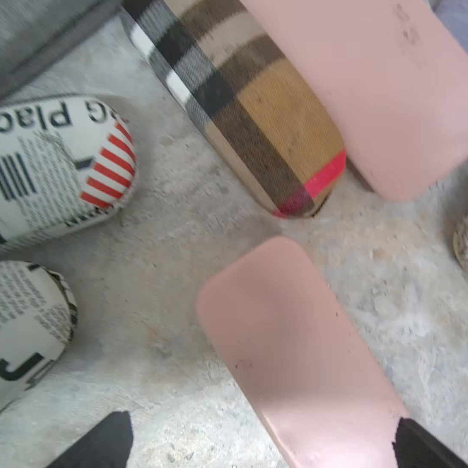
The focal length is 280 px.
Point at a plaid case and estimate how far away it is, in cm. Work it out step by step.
Pixel: (228, 74)
Edge pixels: (196, 124), (283, 55)
Size in the image = √((283 − 196)² + (124 − 55)²) = 111 px
Physical size ≈ 5.8 cm
Depth = focal length × physical size ÷ size in the image = 280 × 5.8 ÷ 111 = 14.6 cm
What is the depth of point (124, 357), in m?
0.16
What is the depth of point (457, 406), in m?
0.19
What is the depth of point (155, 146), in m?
0.18
